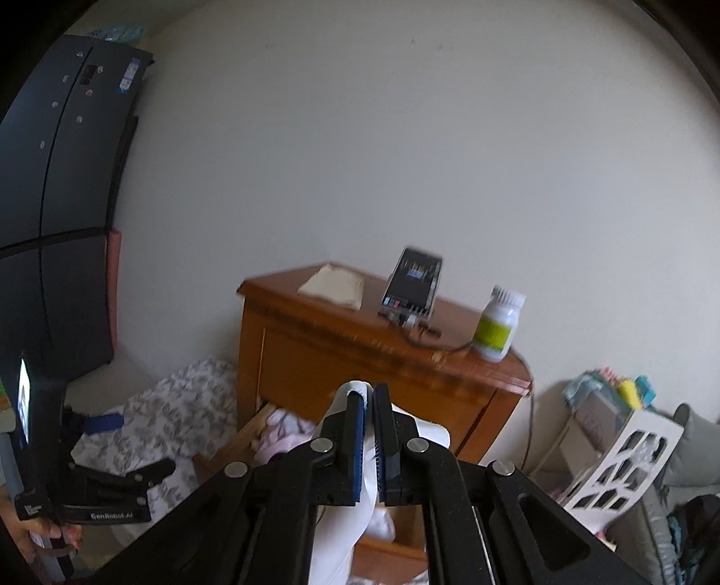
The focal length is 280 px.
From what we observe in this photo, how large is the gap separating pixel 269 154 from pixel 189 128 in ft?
1.684

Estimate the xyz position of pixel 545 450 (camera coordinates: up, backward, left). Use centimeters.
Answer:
(-47.5, -74.3, -64.8)

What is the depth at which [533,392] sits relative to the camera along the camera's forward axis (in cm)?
71.5

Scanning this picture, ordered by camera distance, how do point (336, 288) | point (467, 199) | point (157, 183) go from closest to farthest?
point (336, 288) → point (467, 199) → point (157, 183)

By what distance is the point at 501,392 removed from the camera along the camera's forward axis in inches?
14.48

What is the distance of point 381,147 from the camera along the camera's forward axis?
2.179ft

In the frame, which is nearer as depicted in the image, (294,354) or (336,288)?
(294,354)

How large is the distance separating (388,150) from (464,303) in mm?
474

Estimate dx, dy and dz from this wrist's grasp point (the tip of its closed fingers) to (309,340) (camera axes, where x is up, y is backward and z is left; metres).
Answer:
(-0.001, -0.301, 0.087)

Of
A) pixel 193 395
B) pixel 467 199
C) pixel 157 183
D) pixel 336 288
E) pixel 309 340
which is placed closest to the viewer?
pixel 309 340

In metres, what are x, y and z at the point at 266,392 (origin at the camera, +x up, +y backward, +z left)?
(-0.142, -0.489, 0.184)

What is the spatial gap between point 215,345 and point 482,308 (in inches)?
38.34

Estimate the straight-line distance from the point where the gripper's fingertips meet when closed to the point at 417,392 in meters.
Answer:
0.302

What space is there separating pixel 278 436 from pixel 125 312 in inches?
56.19

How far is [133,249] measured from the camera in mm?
1024

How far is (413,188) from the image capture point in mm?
675

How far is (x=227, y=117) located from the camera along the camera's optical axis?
2.439 ft

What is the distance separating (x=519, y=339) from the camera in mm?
697

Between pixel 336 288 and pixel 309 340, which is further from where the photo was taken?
pixel 336 288

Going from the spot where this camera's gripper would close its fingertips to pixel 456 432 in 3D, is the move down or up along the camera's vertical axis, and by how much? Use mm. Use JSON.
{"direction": "down", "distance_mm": 153}

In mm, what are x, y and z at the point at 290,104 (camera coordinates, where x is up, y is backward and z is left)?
(695, -684, 239)

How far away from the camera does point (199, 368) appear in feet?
2.898

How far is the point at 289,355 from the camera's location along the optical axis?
0.451 m

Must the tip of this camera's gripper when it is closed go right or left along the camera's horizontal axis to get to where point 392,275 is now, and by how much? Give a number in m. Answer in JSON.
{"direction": "right", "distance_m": 0.046}

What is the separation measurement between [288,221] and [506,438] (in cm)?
98.9

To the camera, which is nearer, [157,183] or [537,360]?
[537,360]

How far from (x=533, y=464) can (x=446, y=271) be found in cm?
77.4
